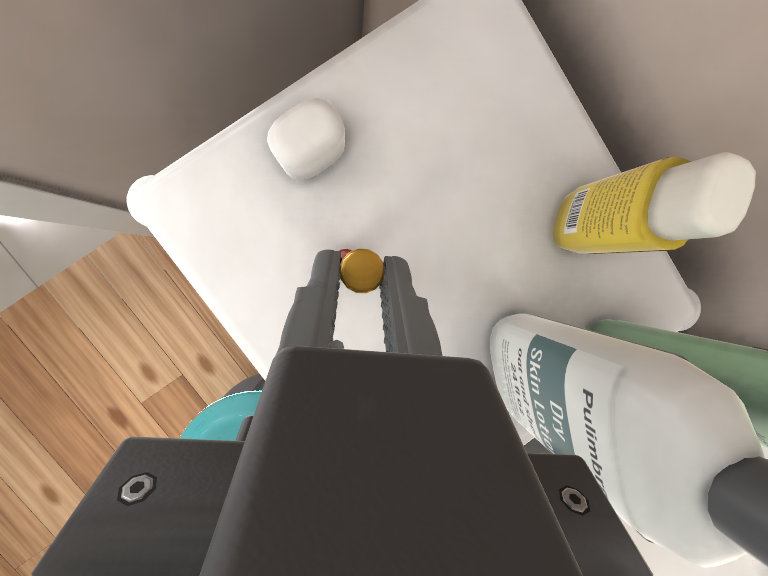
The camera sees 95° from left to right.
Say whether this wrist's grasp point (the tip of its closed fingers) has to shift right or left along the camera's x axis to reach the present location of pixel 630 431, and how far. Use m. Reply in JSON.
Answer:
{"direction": "right", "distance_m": 0.114}

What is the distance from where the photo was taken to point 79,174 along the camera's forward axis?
1.738 ft

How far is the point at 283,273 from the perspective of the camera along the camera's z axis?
0.275m

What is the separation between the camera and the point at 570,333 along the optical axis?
211 mm

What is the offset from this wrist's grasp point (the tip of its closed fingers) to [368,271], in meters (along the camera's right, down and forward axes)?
(0.004, 0.002, -0.015)

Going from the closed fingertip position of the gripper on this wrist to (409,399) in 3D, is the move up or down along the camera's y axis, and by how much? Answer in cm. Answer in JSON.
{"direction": "down", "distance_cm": 2.3}

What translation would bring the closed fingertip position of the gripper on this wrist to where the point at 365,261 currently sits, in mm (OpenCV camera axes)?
(3, -3, -15)

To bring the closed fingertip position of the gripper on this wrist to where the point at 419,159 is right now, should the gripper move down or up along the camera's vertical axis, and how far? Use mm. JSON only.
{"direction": "up", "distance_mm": 93}

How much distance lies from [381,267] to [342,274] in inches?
0.67

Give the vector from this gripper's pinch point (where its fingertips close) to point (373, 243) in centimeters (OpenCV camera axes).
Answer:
(0.2, -2.6, 11.2)

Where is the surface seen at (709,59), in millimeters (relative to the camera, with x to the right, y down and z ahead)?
(212, -149, 231)

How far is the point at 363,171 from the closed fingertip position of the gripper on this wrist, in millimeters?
136

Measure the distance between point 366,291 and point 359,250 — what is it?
0.018 metres

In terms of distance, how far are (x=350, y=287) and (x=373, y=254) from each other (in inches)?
0.68

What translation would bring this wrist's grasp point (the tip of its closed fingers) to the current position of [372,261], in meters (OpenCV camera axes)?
(0.006, -0.003, -0.015)

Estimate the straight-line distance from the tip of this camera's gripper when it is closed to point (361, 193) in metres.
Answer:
0.127

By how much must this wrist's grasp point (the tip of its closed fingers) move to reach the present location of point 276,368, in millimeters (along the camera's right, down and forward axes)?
(-3, 19, -122)

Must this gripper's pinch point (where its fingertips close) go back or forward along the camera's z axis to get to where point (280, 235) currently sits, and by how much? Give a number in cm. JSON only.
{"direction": "forward", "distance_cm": 10.5}

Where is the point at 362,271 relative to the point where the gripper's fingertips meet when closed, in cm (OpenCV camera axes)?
(0.1, 0.2, -1.5)

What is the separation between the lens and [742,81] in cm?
22.3
